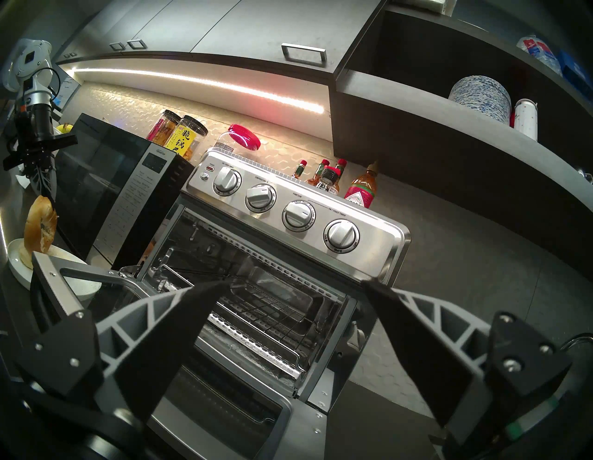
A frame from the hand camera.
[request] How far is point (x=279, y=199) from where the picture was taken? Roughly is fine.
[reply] 35 cm
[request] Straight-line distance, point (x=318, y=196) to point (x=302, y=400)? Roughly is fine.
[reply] 29 cm
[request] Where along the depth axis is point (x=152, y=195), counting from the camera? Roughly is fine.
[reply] 40 cm
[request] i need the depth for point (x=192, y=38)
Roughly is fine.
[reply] 61 cm
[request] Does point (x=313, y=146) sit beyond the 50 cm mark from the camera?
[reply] Yes
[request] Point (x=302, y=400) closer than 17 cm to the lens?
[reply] No
